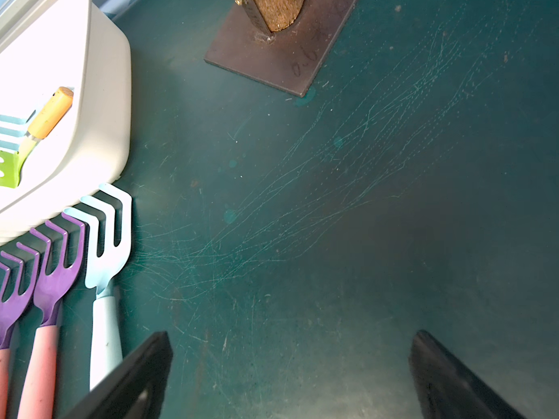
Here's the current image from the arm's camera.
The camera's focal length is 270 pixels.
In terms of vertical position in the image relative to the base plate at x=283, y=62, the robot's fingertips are further down.
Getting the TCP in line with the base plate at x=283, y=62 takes 0 cm left and 8 cm up.
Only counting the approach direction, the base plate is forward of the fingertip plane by 23 cm.
